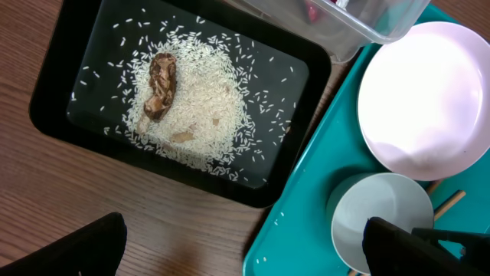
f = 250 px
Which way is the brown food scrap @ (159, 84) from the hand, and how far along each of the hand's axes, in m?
I'd say 0.090 m left, 0.008 m up and 0.188 m forward.
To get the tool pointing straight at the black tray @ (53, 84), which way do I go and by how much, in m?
Jog 0.199 m left and 0.010 m up.
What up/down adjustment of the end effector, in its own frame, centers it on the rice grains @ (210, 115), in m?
For the arm to point straight at the rice grains @ (210, 115), its up/down shift in the end effector's frame is 0.031 m down.
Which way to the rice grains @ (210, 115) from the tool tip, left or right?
My answer: left.
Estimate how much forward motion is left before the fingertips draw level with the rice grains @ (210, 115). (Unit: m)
That'd be 0.200 m.
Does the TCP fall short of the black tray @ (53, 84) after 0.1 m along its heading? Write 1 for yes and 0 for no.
1
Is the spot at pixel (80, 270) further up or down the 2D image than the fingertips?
In the 2D image, the spot at pixel (80, 270) appears further down.
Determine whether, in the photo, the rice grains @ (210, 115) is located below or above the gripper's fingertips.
In the photo, the rice grains @ (210, 115) is above the gripper's fingertips.
